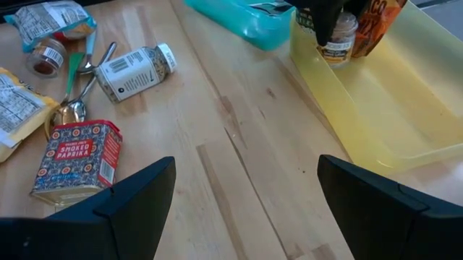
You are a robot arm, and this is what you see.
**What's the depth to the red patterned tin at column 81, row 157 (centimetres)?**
24.1 centimetres

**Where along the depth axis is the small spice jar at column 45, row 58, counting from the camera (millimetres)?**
344 millimetres

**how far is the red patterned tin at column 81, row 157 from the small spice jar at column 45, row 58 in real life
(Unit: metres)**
0.206 metres

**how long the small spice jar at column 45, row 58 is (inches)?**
2.4 inches

